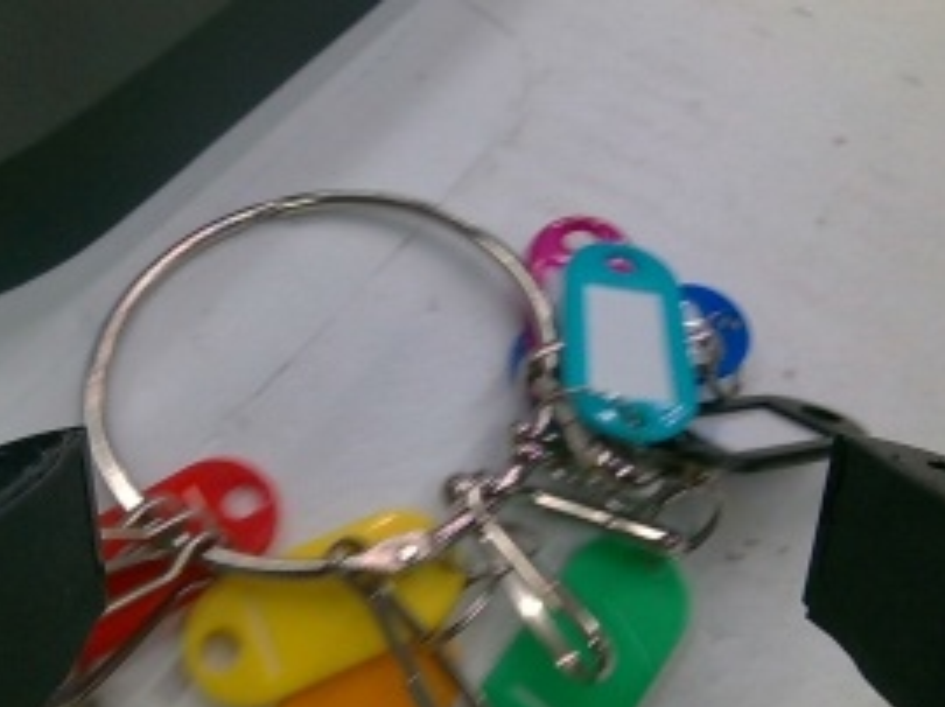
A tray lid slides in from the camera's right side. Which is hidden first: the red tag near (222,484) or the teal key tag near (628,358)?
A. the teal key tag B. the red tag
A.

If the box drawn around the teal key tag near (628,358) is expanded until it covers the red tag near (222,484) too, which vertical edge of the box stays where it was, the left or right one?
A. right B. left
A.

